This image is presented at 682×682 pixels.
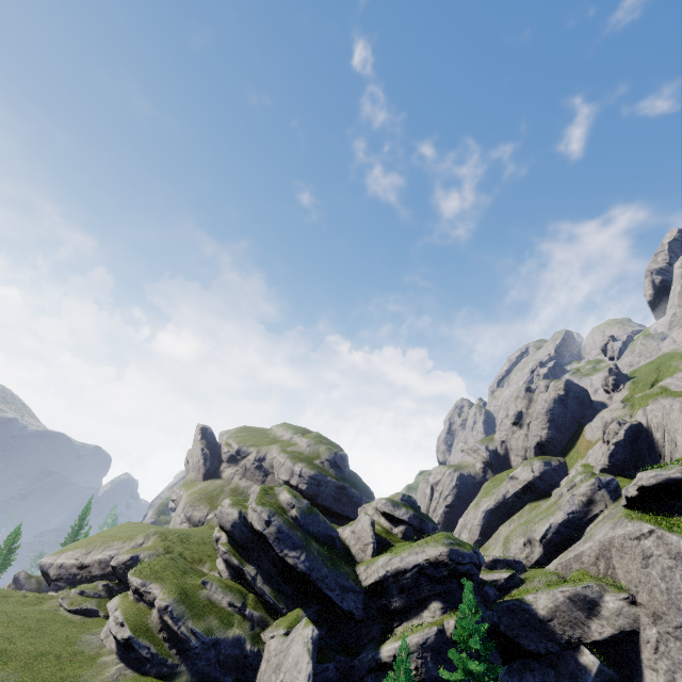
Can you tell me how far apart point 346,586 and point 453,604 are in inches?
382

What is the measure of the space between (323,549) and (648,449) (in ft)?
171

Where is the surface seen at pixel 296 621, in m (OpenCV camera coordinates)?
(-3.94, 25.01, 30.38)

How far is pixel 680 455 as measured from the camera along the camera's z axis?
162 ft

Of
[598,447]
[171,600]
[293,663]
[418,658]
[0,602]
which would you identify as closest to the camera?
[293,663]

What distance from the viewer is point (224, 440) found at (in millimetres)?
76688

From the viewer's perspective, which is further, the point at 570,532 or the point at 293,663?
the point at 570,532

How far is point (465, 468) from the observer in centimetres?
7462

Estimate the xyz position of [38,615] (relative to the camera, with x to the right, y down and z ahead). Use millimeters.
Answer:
(-28253, 25662, 31891)

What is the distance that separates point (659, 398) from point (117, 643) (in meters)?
78.5

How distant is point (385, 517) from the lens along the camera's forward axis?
142 ft

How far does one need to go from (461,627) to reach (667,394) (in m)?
57.0

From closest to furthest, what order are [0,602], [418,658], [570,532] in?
[418,658]
[0,602]
[570,532]

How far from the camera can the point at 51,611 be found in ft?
110

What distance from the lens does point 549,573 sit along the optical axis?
35562 mm

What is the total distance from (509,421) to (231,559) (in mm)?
66558

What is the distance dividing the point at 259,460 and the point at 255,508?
32.0m

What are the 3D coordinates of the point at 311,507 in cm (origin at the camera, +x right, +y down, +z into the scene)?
(-336, 1912, 3909)

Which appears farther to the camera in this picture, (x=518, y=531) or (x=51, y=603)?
(x=518, y=531)

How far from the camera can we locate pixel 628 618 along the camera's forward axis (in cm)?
2928

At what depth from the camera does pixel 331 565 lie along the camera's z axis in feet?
111

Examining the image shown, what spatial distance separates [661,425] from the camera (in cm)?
5297

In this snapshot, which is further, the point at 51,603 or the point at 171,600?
the point at 51,603
